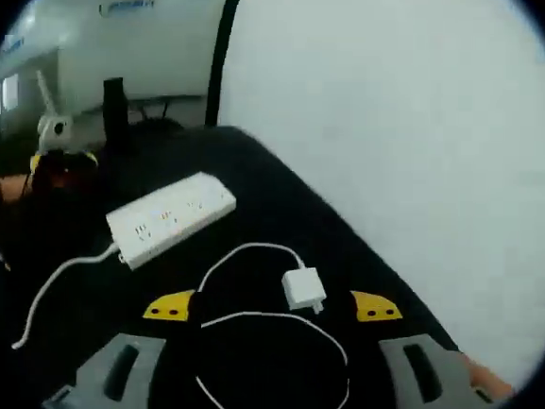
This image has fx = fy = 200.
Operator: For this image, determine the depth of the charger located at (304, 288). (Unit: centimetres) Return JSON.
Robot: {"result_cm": 22.7}
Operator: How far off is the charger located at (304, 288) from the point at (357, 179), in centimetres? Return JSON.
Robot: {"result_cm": 22.7}
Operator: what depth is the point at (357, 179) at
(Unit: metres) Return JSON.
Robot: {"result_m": 0.349}
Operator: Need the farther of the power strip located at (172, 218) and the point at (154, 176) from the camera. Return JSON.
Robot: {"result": "point at (154, 176)"}
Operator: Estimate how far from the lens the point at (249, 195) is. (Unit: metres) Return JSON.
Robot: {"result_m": 0.381}
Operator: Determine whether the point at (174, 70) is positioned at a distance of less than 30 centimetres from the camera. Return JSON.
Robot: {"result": false}
